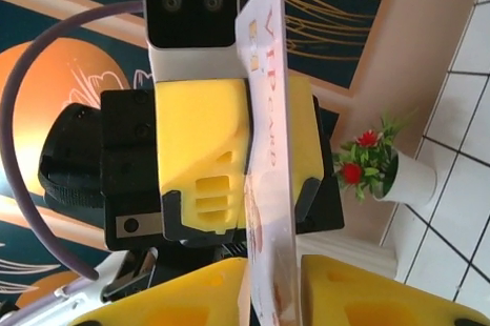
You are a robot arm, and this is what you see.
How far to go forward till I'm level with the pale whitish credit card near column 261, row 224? About 1.4 centimeters.
